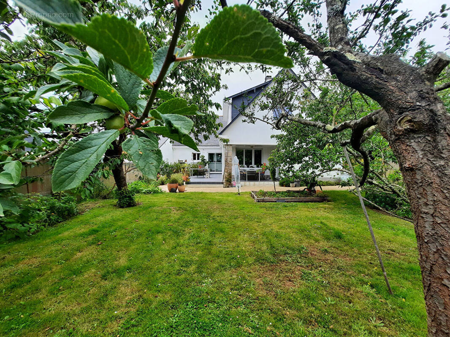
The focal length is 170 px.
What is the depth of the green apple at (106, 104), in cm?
48.5
